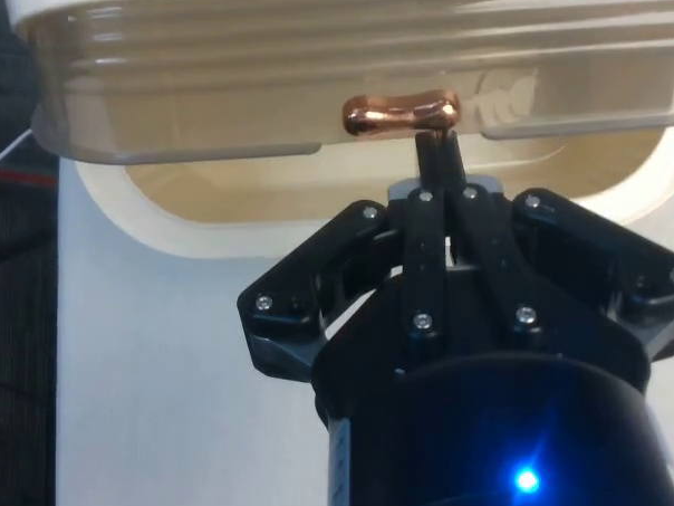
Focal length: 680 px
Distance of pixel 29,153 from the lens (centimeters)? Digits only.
134.6
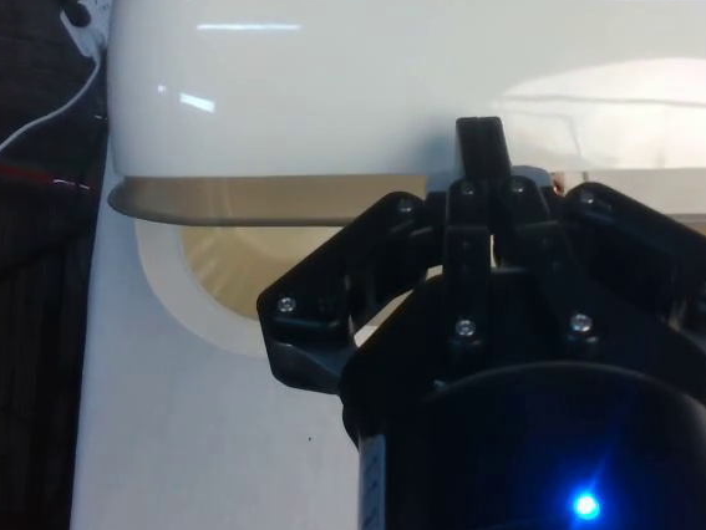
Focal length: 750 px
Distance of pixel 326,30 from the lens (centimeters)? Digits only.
26.2
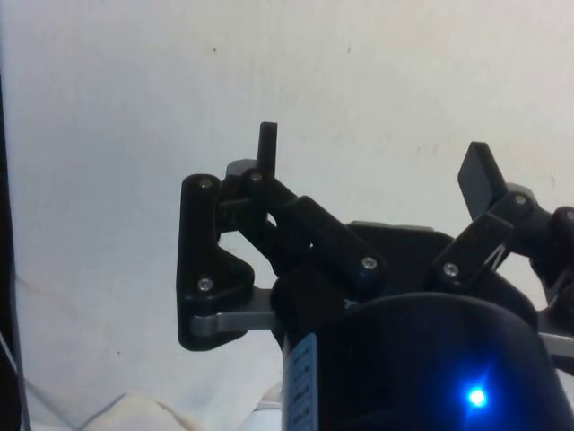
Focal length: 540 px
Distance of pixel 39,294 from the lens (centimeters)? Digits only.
63.4
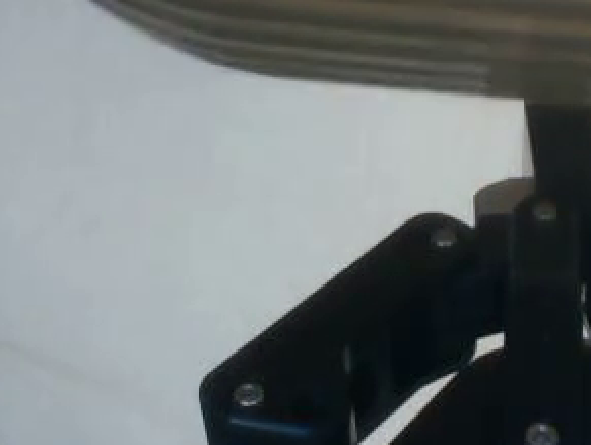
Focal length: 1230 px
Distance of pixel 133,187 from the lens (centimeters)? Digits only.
55.4
